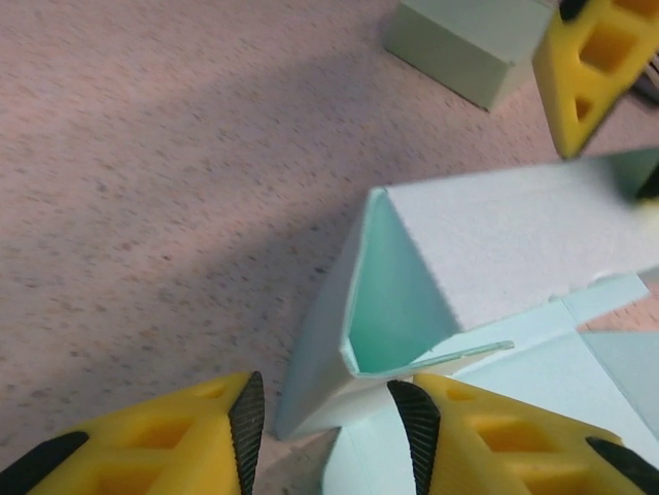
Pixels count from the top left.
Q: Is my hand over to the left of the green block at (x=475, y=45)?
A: yes
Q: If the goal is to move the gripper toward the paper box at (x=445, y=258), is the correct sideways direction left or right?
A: right
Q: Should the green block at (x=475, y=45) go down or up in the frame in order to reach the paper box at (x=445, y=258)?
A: down
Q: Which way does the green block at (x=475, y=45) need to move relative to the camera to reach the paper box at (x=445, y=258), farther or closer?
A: closer
